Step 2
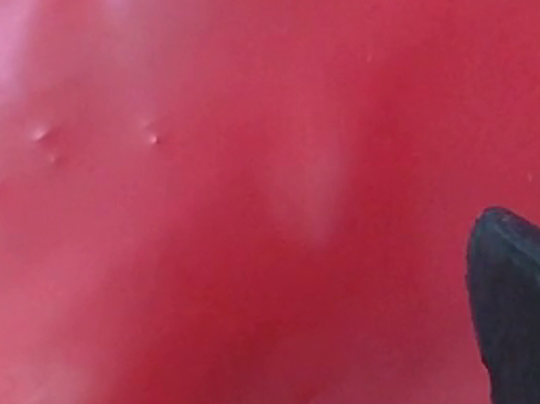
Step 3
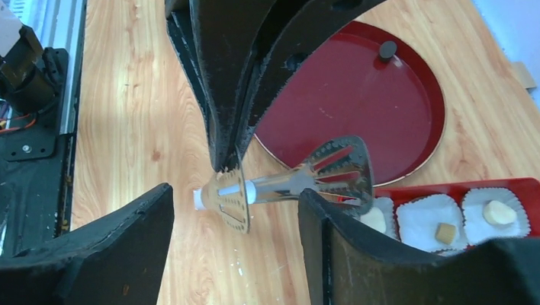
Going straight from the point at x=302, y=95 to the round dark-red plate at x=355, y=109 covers 85 millimeters.
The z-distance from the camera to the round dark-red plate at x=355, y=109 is 508 millimeters.
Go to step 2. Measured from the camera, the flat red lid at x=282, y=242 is 246 millimeters away.
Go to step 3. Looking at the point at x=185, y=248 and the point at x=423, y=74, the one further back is the point at x=423, y=74.
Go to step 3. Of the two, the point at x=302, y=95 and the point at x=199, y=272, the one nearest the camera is the point at x=199, y=272.
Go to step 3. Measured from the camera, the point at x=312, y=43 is 106 millimeters away.
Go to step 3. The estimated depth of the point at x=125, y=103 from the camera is 491 millimeters.
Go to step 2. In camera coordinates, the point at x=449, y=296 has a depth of 250 millimeters.
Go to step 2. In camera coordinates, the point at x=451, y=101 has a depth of 246 millimeters.
